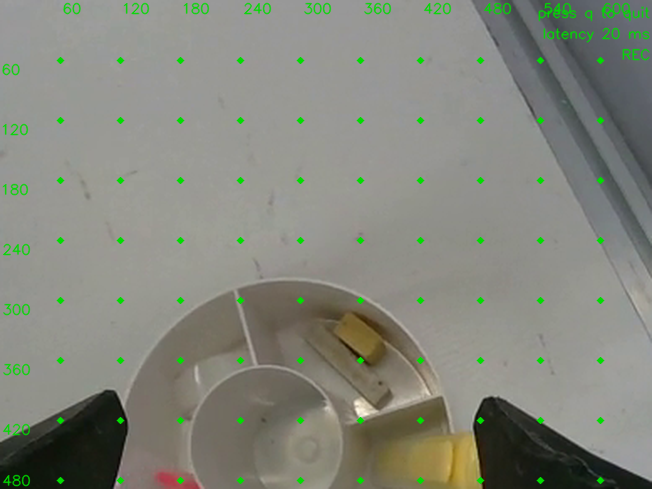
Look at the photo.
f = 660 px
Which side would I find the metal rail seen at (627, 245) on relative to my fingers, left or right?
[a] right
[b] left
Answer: [a]
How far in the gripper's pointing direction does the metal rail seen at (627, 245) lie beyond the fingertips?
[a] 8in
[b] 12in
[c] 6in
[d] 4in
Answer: [a]
